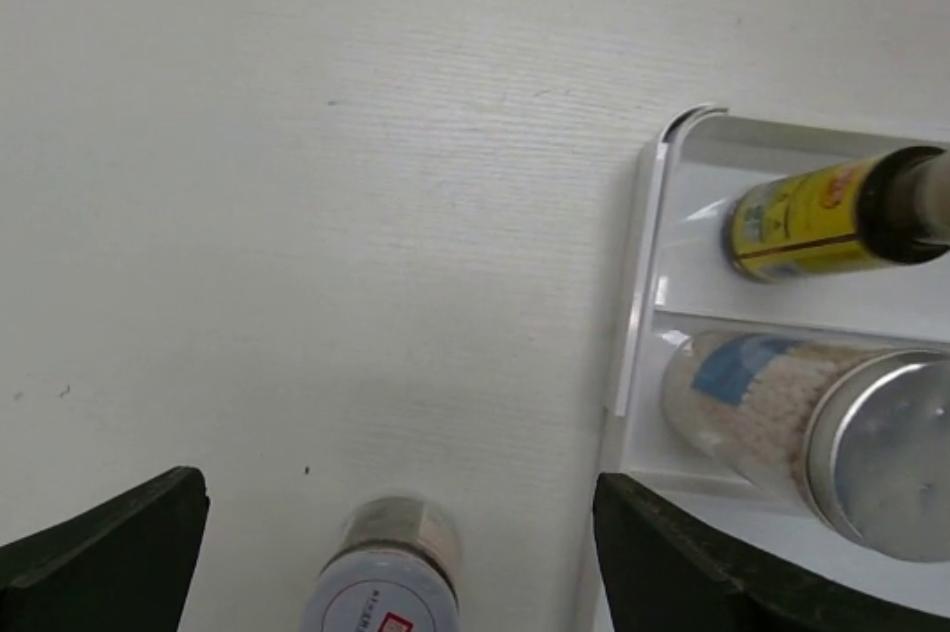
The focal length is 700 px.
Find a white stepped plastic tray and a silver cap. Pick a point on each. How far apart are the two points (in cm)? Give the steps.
White stepped plastic tray: pixel (713, 152), depth ≈ 31.5 cm
Silver cap: pixel (908, 432), depth ≈ 18.5 cm
Gap in the image plane ≈ 12.3 cm
Depth gap = 31.5 − 18.5 = 13.0 cm
Total distance = √(gap in the image plane² + depth gap²) = √(12.3² + 13.0²) = 17.9 cm
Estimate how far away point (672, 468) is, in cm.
34.2
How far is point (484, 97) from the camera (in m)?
0.329
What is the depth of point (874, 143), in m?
0.293
